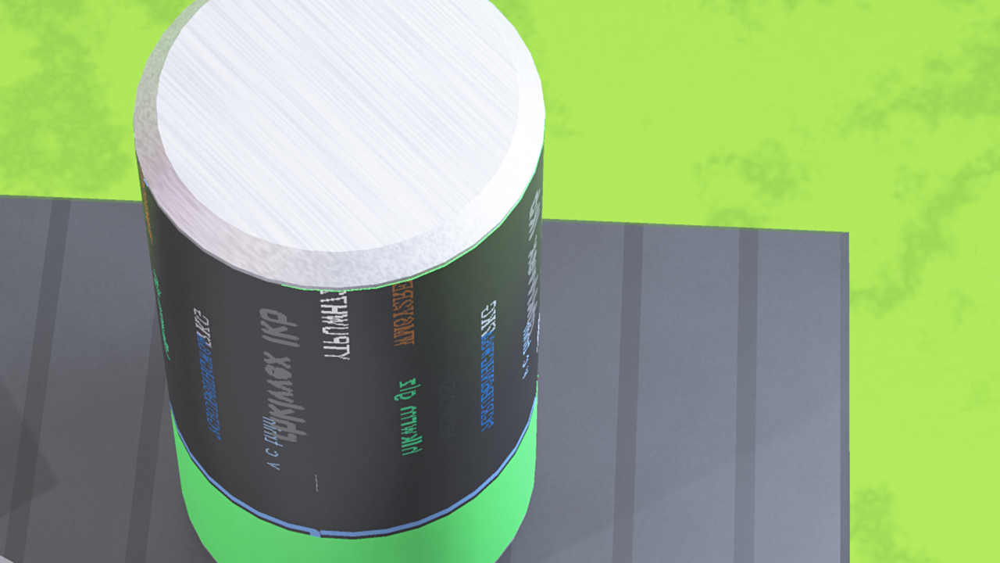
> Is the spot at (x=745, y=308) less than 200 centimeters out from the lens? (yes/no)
Yes
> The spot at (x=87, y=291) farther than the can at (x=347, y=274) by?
13.9 centimeters
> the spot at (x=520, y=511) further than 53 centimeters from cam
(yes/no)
Yes
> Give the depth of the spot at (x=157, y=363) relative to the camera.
70.5 centimeters
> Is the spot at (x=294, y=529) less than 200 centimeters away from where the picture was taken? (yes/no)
Yes
